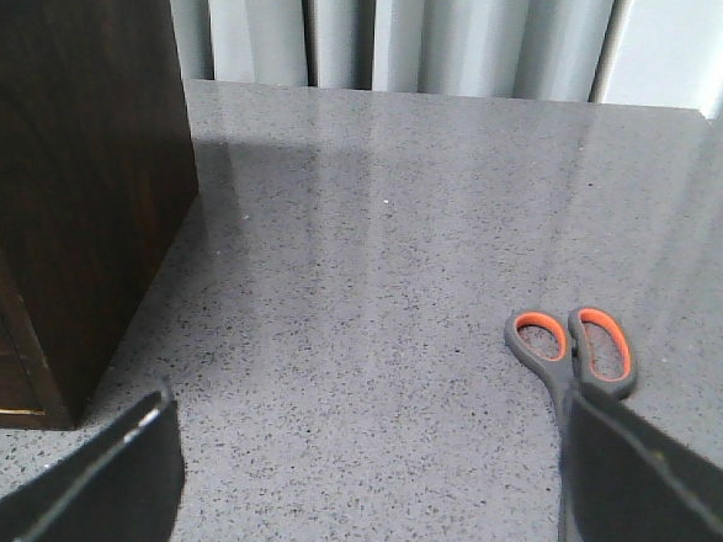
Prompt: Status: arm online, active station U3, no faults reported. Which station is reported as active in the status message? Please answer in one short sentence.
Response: The active station is U3.

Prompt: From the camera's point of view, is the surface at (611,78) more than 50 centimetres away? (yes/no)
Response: Yes

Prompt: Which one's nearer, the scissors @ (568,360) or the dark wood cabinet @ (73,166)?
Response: The dark wood cabinet

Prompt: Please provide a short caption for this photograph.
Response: A pair of scissors with grey and orange handles lies on a speckled grey surface near a dark brown wooden object.

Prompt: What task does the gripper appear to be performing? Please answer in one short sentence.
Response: The gripper appears to be reaching towards the scissors, possibly to pick them up.

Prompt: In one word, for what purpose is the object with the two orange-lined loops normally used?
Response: Cutting

